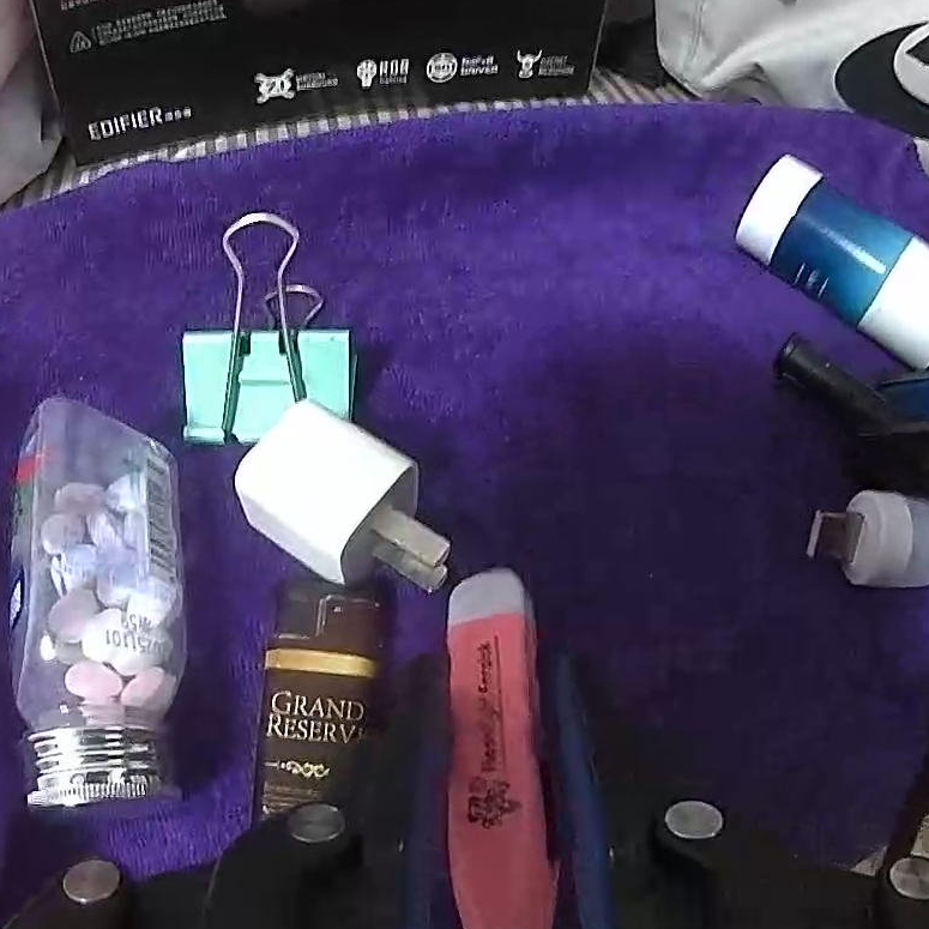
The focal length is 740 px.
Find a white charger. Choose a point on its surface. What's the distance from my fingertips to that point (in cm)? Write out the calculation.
Where the fingertips would meet: at (499, 683), depth ~ 13.1 cm
White charger: at (325, 488), depth ~ 14.0 cm
Forward = object depth - fingertip depth = 14.0 - 13.1 = 0.9 cm
Right of the fingertips ~ -3.4 cm
Down from the fingertips ~ -3.5 cm
Total distance = sqrt(forward**2 + right**2 + down**2) = sqrt(0.9**2 + (-3.4)**2 + (-3.5)**2) = 5.0 cm
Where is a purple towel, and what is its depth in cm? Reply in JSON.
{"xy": [605, 284], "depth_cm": 21.0}
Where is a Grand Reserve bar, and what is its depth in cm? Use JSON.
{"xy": [320, 705], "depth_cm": 13.4}
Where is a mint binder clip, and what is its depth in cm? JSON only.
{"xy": [264, 381], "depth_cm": 16.5}
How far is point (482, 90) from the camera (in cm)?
25.9
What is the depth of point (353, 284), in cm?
19.9
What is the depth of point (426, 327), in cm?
19.5
